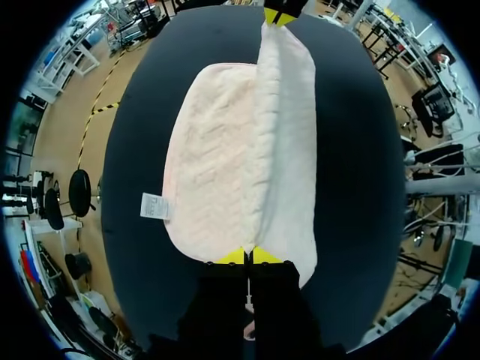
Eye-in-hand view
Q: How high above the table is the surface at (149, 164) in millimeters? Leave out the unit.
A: 0
